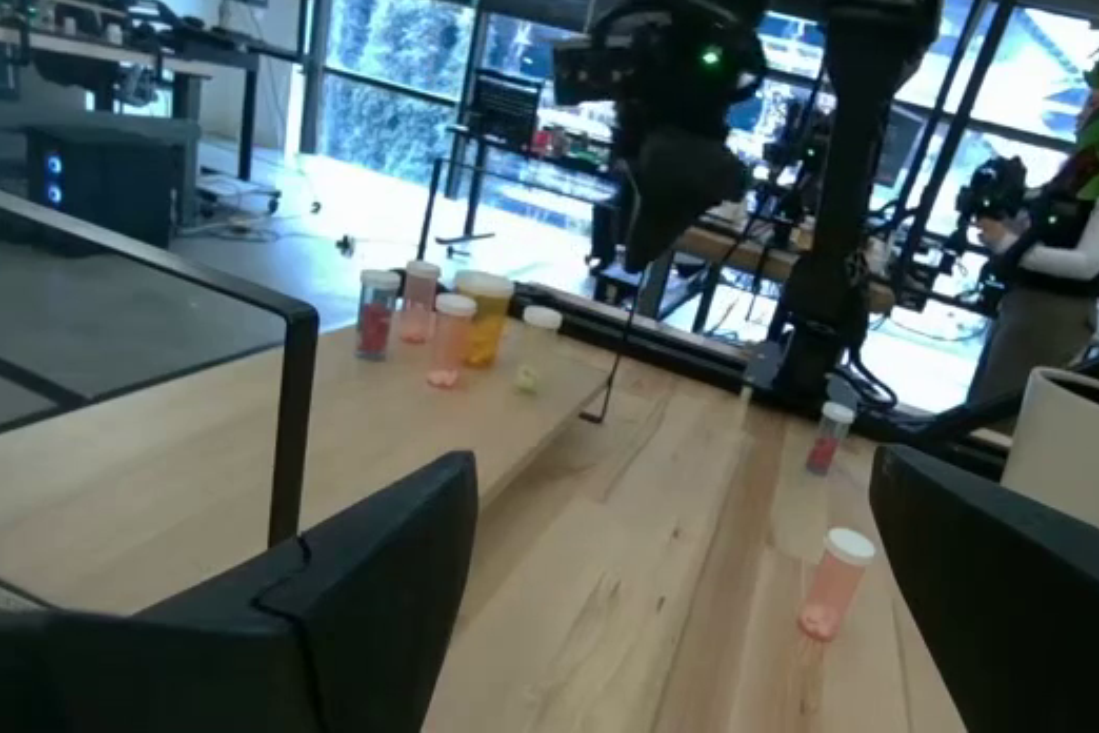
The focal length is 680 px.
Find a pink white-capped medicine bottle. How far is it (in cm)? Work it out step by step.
Position in the image: (457, 308)
Edges: (447, 389), (457, 294)
Apparent size = √((457 - 447)² + (389 - 294)²) = 96 px
Actual size ≈ 6.7 cm
Distance = focal length · actual size / apparent size = 680 · 6.7 / 96 = 47.5 cm
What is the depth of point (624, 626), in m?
0.362
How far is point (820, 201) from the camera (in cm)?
66.5
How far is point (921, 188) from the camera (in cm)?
314.9
